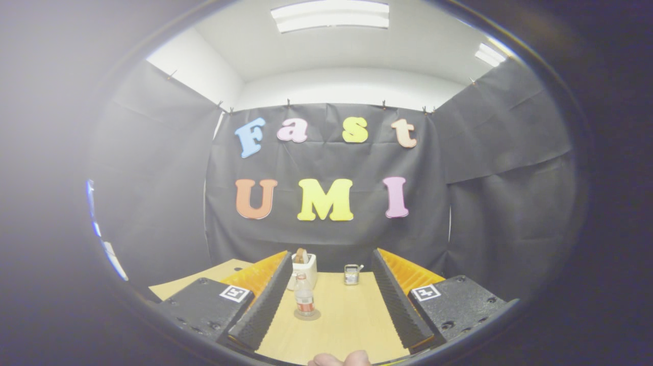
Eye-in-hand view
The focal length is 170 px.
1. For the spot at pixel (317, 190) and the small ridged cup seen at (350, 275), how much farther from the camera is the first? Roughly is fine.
38 centimetres, approximately.
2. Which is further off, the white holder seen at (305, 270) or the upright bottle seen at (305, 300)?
The white holder, by depth.
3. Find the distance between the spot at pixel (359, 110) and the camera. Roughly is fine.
I'd estimate 121 centimetres.
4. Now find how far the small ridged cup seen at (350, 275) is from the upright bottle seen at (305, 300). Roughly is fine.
Somewhere around 30 centimetres.
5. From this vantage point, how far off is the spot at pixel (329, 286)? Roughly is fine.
Somewhere near 61 centimetres.
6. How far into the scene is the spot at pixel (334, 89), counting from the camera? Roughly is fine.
Close to 153 centimetres.
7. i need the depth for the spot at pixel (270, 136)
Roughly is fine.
Depth: 120 centimetres.
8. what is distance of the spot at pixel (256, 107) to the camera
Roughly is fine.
Close to 132 centimetres.
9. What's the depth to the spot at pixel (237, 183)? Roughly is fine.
111 centimetres or so.
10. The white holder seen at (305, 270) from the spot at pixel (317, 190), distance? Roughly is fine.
Close to 57 centimetres.
